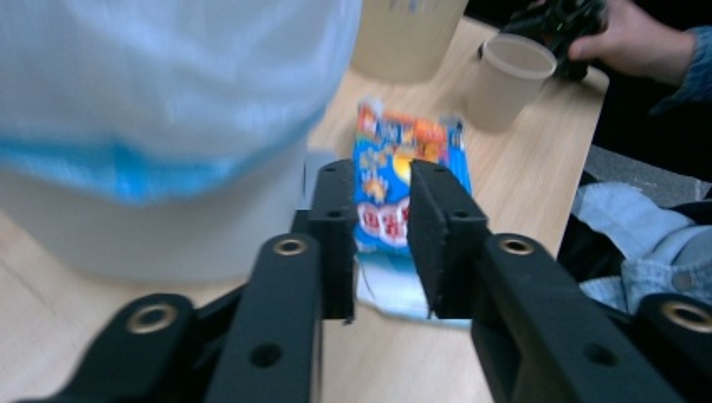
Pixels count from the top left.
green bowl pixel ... green bowl not found
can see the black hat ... N
the point at column 17, row 150 camera range ... 12.2 cm
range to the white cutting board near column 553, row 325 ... not in this picture
snack packet position in the image ... column 395, row 168
farthest of the point at column 146, row 256 and the point at column 439, row 329 ... the point at column 439, row 329
